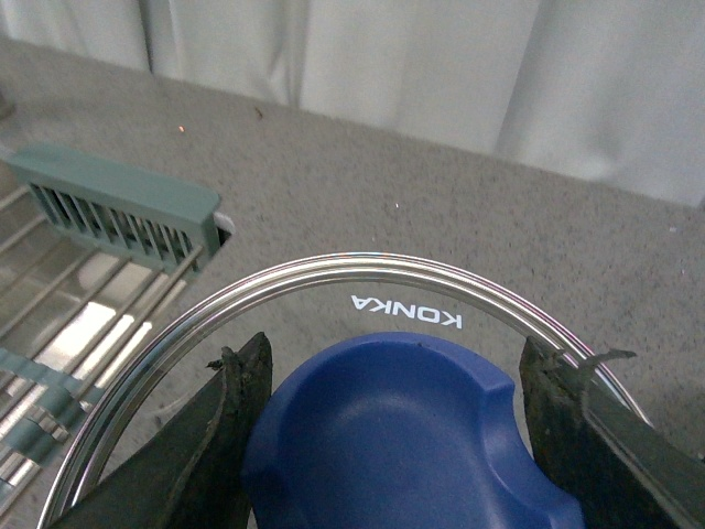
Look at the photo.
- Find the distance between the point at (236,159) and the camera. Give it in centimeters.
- 39.2 centimeters
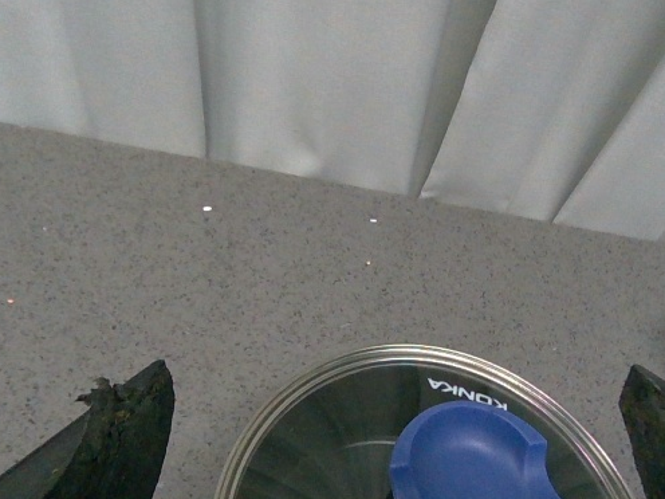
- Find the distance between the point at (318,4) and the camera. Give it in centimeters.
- 38.4 centimeters
